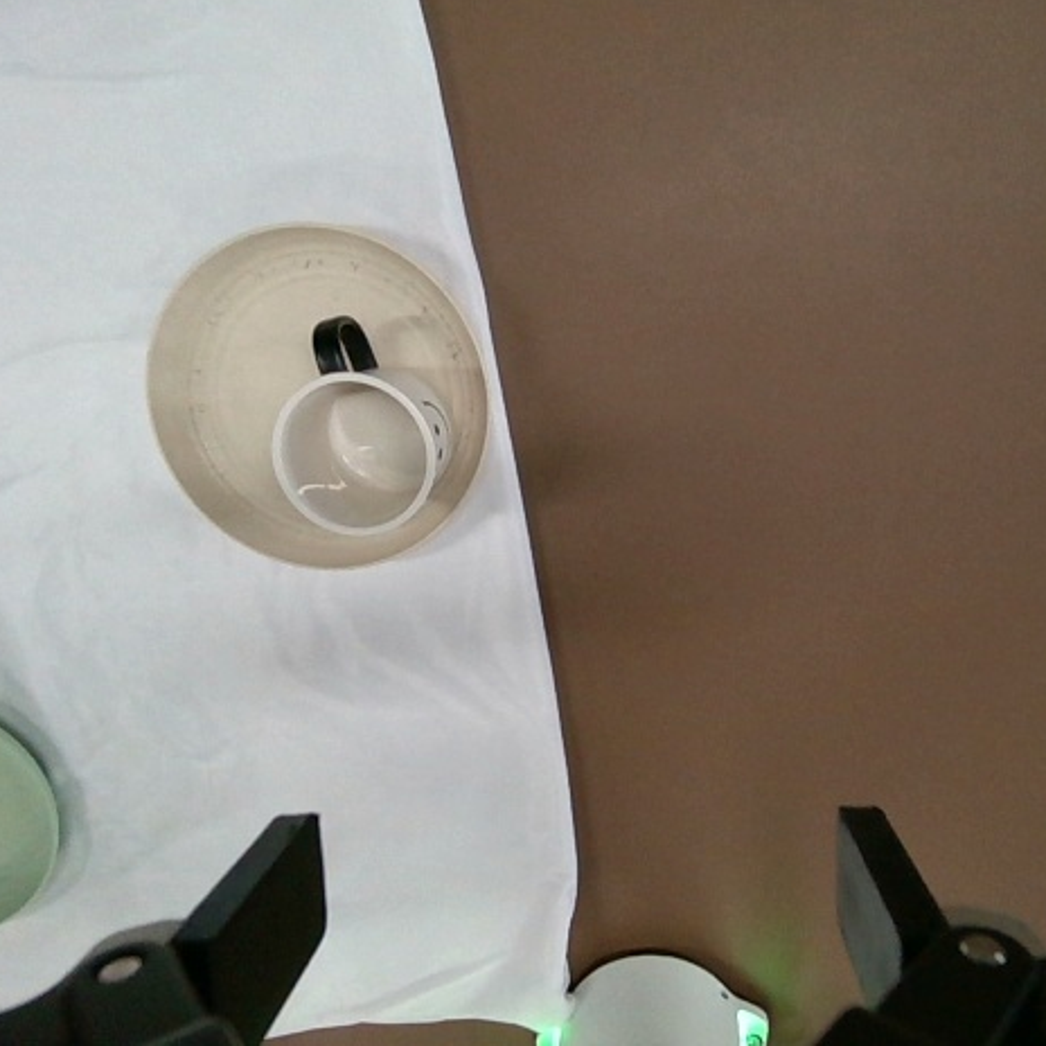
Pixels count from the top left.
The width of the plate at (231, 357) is 22 cm.
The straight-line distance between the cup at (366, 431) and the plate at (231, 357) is 10 cm.
